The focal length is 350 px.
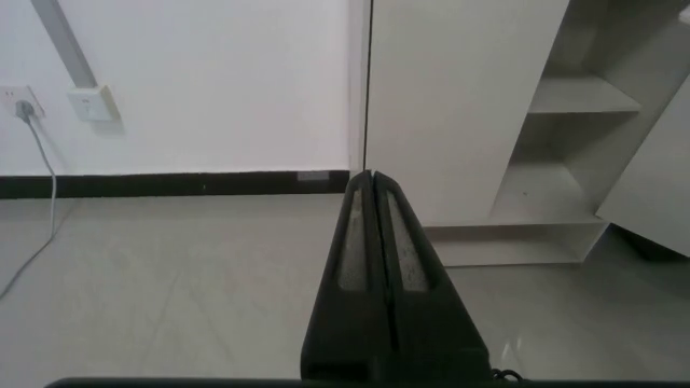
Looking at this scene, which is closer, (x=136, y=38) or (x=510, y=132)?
(x=510, y=132)

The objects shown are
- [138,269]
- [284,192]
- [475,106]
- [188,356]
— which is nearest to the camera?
[475,106]

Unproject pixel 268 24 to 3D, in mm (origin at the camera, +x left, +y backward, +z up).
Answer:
(130, -619, 307)

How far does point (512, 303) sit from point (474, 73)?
0.436 meters

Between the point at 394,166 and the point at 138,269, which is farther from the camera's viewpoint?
the point at 138,269

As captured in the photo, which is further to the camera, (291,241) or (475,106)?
(291,241)

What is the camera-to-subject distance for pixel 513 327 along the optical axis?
24.18 inches

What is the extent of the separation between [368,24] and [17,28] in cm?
63.5

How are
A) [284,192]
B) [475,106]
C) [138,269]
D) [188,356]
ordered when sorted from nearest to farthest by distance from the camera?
[475,106] < [188,356] < [138,269] < [284,192]

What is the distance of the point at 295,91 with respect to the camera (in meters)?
0.695

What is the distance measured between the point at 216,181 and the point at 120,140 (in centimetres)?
20.9

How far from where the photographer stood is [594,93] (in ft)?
1.857

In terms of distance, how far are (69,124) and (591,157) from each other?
3.328 ft

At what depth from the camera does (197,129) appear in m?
0.733

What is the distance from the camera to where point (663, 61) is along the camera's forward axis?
1.615ft

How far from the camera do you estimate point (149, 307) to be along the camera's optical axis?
0.627m

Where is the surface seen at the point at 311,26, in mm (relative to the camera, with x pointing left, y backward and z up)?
(56, -624, 306)

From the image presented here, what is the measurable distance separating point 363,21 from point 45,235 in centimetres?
78.7

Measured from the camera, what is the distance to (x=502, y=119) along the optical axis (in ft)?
1.597

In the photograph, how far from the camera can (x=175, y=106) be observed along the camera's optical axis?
699mm

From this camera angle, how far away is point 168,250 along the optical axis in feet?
2.345

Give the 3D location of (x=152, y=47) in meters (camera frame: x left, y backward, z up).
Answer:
(0.344, -0.634, 0.272)

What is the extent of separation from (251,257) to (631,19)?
76.9 cm
